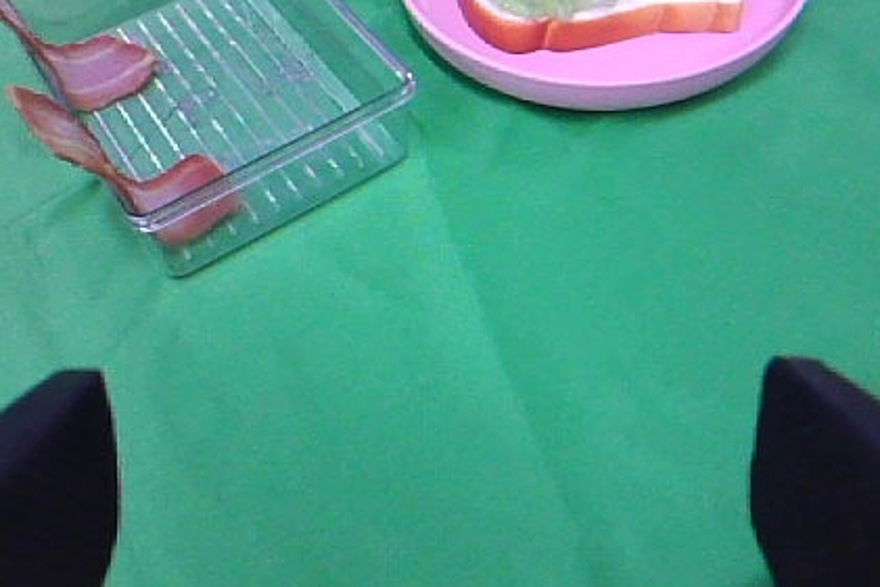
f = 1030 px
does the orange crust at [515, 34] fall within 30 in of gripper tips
Yes

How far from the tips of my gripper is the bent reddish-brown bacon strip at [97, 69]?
17.5 in

